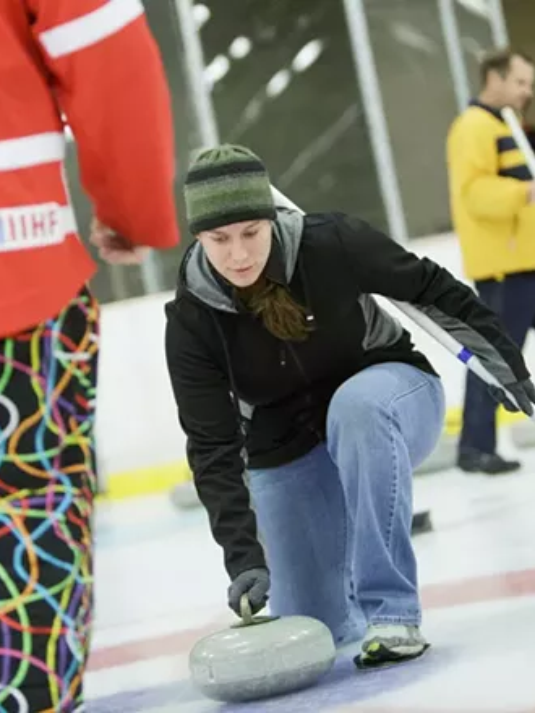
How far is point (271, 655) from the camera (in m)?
4.53
